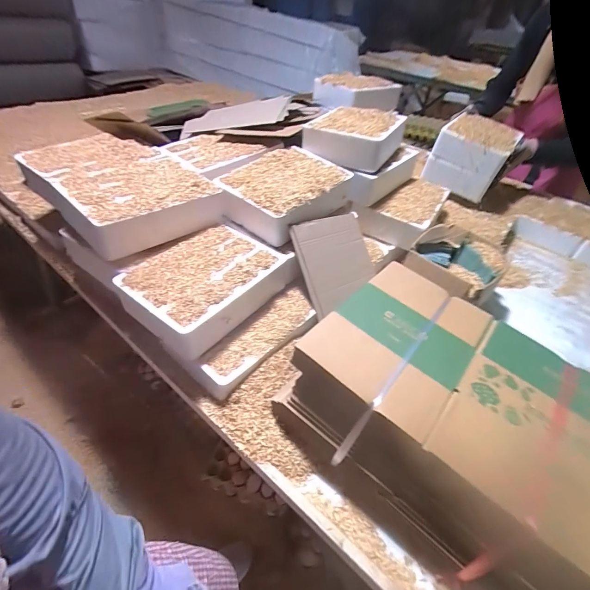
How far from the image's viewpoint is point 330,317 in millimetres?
472

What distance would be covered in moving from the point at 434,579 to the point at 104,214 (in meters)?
0.69

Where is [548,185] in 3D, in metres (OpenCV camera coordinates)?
(0.904, -0.390, 1.200)

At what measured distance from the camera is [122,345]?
1484 mm

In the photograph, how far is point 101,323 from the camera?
1.51 meters

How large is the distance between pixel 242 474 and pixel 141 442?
401 mm

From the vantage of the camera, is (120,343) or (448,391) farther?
(120,343)

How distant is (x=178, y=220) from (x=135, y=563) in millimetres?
515

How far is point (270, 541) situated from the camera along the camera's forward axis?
1.04 meters

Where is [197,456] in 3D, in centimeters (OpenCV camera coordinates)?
(-33.6, 55.6, 115.6)

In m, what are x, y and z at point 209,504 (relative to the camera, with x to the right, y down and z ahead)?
(-0.278, 0.680, 1.090)

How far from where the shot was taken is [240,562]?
1017 mm

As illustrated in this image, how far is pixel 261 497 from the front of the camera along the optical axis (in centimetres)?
107.4

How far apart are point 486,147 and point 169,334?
0.91 m

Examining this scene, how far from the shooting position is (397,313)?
49.8 centimetres

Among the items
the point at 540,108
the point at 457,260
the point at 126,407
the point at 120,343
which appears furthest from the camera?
the point at 120,343

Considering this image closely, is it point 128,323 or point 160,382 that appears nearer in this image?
point 128,323

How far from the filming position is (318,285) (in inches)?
26.61

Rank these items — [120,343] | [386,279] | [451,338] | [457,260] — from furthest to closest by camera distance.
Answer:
[120,343]
[457,260]
[386,279]
[451,338]

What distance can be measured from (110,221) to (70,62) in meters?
2.20

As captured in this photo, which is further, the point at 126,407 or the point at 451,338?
the point at 126,407

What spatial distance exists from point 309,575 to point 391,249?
0.97m

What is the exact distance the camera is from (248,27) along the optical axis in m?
2.14
